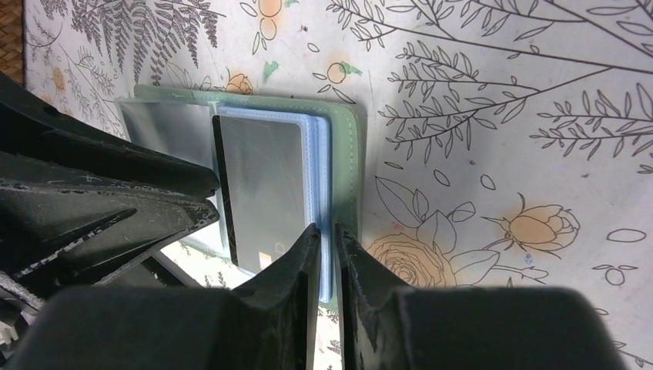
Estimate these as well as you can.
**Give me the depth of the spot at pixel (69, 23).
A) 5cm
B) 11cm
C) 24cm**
C

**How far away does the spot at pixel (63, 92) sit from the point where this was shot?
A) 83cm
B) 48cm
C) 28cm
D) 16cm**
C

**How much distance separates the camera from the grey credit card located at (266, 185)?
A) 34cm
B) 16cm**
B

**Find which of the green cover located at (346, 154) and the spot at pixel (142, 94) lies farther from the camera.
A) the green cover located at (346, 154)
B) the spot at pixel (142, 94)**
B

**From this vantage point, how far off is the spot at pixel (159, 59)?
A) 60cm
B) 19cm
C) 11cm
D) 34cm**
B

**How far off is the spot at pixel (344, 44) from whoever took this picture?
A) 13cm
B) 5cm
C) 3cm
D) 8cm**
A

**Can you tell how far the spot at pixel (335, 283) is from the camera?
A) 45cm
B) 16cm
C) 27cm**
B

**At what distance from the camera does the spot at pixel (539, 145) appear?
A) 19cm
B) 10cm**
B

